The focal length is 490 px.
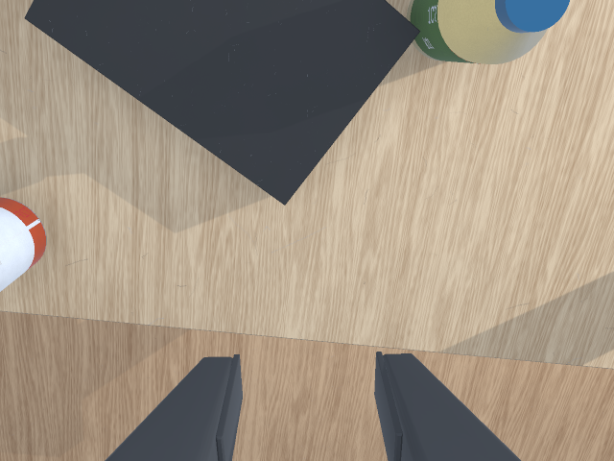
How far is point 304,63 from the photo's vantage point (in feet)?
1.09

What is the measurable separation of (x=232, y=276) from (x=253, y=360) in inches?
37.96

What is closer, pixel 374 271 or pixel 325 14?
pixel 325 14

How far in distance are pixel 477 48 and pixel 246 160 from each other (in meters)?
0.17

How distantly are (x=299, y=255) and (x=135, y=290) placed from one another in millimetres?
152

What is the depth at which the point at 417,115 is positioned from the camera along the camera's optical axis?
38.9 centimetres

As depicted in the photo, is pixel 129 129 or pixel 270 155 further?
pixel 129 129

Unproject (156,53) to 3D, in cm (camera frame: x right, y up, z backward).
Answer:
(-10.2, 12.0, -33.1)

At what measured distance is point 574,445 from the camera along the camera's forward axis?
145.6cm

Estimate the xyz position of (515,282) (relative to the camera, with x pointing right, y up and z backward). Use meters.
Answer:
(0.188, -0.047, -0.441)

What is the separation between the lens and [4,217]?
37.9 centimetres

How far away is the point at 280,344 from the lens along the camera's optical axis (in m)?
1.33

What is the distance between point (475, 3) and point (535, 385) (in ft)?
4.52

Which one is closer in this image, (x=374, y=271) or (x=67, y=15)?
(x=67, y=15)

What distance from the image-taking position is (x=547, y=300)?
0.45 meters

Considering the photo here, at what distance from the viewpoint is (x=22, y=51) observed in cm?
37.0

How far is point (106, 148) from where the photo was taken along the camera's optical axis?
39.6 cm

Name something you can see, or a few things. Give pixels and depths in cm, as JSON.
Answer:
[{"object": "bottle", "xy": [482, 28], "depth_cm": 25.3}, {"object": "box", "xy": [241, 70], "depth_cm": 33.5}]
